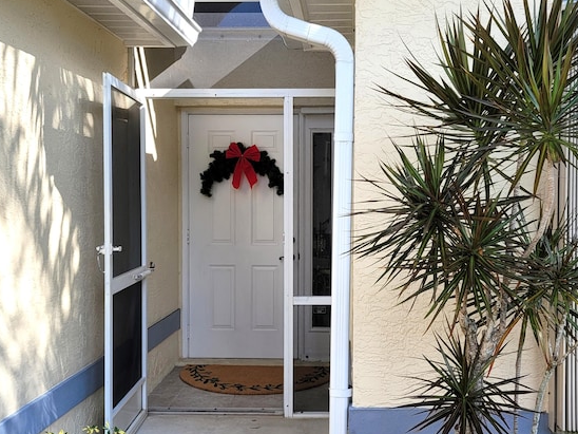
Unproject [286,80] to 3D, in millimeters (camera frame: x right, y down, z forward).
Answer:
(-21, -1117, 5724)

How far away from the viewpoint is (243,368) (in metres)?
6.30

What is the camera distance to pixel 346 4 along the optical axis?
4136mm

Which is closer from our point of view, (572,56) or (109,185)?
(572,56)

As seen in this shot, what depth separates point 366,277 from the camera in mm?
3205

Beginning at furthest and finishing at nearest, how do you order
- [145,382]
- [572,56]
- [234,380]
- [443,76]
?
[234,380] > [145,382] > [443,76] > [572,56]

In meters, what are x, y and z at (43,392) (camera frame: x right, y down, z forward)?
(-1.24, 0.88, 3.50)

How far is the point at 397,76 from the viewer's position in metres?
3.06

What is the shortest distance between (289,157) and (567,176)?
7.16 ft

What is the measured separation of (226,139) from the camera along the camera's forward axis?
647 cm

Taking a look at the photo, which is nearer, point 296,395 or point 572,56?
point 572,56

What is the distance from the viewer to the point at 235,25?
567 centimetres

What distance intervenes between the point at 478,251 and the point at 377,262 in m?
0.75

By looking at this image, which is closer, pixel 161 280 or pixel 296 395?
pixel 296 395

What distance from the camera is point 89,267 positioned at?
4172 millimetres

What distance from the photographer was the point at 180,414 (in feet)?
16.5

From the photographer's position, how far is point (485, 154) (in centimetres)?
241

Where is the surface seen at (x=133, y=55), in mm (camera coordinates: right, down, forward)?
(-1116, -1157, 5014)

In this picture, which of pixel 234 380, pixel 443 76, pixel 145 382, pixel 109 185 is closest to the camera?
pixel 443 76

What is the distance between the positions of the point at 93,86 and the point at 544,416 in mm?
3142

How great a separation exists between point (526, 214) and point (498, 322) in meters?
0.57

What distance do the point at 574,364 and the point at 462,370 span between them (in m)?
0.76

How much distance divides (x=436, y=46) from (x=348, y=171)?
685mm
